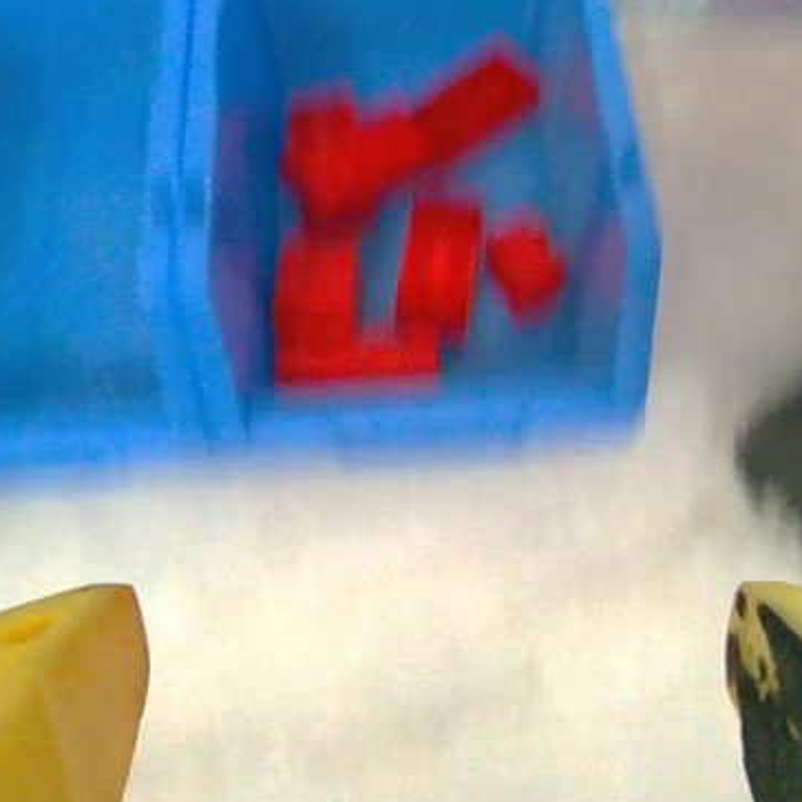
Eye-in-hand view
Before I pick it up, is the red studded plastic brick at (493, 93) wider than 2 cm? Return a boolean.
true
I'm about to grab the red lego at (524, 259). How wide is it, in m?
0.028 m
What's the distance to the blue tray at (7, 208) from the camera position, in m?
0.409 m
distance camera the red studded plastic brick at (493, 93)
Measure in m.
0.408 m
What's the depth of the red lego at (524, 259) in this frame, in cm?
35.7 cm
